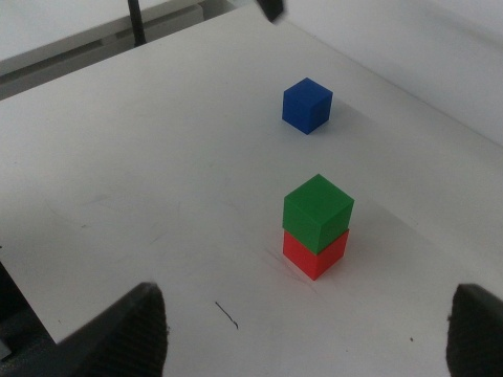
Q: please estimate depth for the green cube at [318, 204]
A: Around 47.1 centimetres.
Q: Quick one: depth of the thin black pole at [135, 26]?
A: The thin black pole at [135, 26] sits about 83.7 centimetres away.
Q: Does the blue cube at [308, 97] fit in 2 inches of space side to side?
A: No
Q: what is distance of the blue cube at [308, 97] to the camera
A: I'd estimate 66.2 centimetres.
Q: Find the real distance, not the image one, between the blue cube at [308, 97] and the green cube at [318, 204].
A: Roughly 23.8 centimetres.
